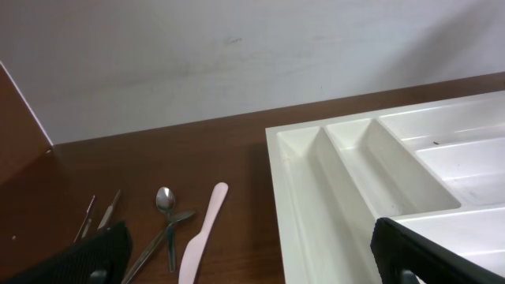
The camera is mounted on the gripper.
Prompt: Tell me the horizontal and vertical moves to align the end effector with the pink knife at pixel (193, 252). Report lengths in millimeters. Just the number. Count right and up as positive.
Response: (-70, -176)

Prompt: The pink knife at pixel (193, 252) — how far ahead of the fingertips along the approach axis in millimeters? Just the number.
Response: 143

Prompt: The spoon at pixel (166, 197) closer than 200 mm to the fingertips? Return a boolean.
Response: false

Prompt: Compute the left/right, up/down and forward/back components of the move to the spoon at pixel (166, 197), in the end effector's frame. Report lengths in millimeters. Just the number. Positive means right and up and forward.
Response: (-127, -162, 226)

